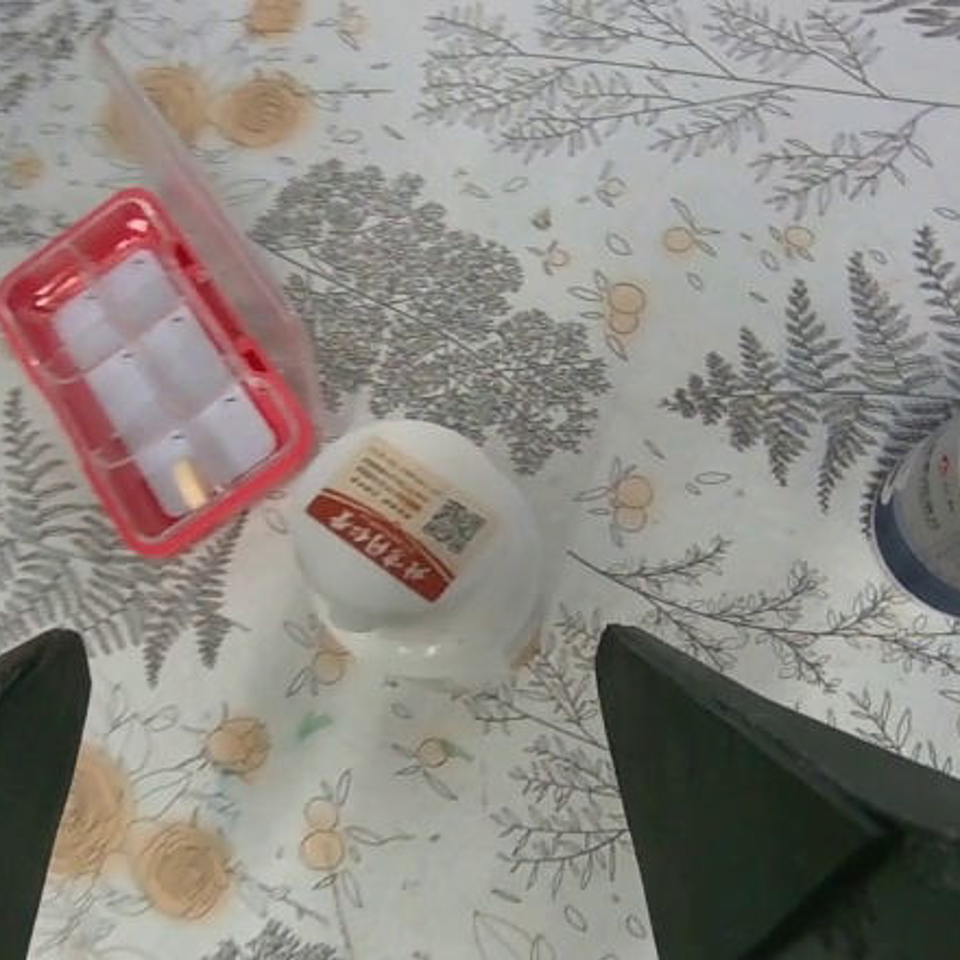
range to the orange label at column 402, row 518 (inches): 7
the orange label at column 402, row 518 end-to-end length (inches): 1
